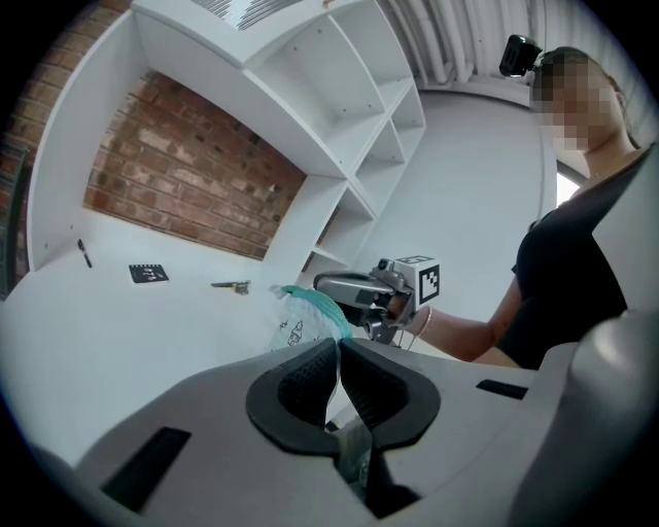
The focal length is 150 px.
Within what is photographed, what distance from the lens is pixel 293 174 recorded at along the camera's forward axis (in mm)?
647

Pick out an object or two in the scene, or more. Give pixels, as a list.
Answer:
- pouch (303, 321)

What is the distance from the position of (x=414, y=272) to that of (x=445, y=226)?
29.12 inches

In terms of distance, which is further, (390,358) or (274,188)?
(274,188)

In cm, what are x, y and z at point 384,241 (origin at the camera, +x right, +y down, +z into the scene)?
(29.4, -13.1, 88.1)

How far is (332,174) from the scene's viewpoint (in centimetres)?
49.2

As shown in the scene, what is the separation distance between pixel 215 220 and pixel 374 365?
684mm

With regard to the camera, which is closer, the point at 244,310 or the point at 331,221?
the point at 244,310

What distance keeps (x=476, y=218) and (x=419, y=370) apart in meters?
0.94

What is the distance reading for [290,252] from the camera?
1.797 ft

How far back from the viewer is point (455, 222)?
68.8 centimetres

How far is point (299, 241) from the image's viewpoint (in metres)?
0.54

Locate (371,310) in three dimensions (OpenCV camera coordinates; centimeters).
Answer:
(6.0, 7.6, 24.6)

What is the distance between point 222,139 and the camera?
1.261 feet

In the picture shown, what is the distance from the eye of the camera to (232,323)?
13.56 inches

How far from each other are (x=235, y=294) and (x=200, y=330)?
0.682 feet

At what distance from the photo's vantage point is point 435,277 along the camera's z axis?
0.688 ft

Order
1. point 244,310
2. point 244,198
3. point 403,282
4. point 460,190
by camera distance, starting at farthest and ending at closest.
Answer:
point 460,190 > point 244,198 > point 244,310 > point 403,282
